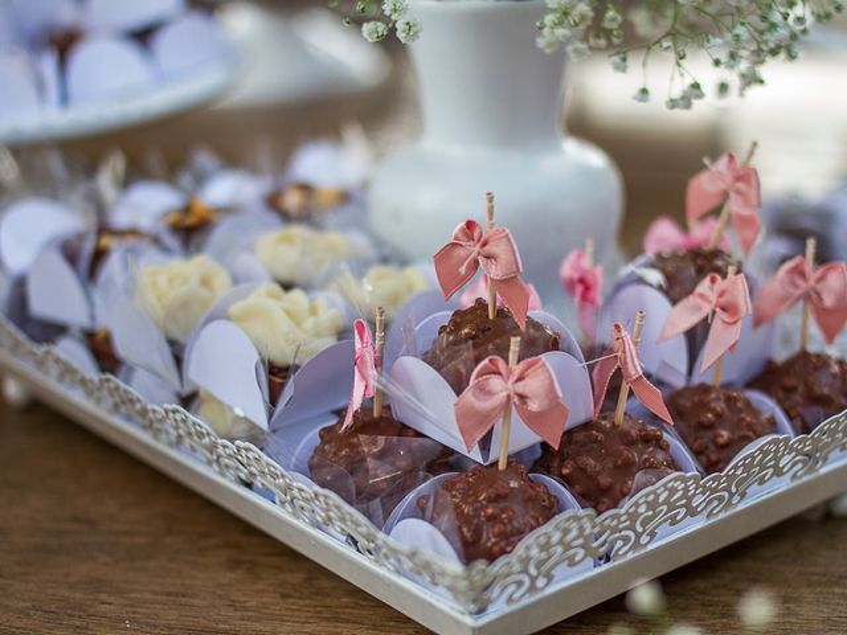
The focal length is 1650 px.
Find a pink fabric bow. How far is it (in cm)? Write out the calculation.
Position in the image: (511, 393)
Edge pixels: (455, 402), (560, 398)
Apparent size = sqrt((560 - 455)^2 + (402 - 398)^2) = 105 px
Physical size ≈ 2.6 cm
Depth = focal length * physical size / apparent size = 1650 * 2.6 / 105 = 40.9 cm
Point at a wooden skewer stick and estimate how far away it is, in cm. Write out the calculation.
Position in the image: (508, 409)
Edge pixels: (502, 470), (515, 336)
Apparent size = sqrt((515 - 502)^2 + (470 - 336)^2) = 135 px
Physical size ≈ 3.3 cm
Depth = focal length * physical size / apparent size = 1650 * 3.3 / 135 = 40.3 cm
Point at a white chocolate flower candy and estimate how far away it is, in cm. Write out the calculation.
Position in the image: (286, 323)
Edge pixels: (229, 310), (336, 336)
Apparent size = sqrt((336 - 229)^2 + (336 - 310)^2) = 110 px
Physical size ≈ 3.2 cm
Depth = focal length * physical size / apparent size = 1650 * 3.2 / 110 = 48.0 cm
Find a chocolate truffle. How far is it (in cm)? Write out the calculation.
Position in the image: (606, 459)
Edge pixels: (536, 468), (668, 445)
Apparent size = sqrt((668 - 536)^2 + (468 - 445)^2) = 134 px
Physical size ≈ 3.5 cm
Depth = focal length * physical size / apparent size = 1650 * 3.5 / 134 = 43.1 cm
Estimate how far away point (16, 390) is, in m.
0.585
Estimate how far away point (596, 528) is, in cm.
41.0
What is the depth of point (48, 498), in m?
0.520
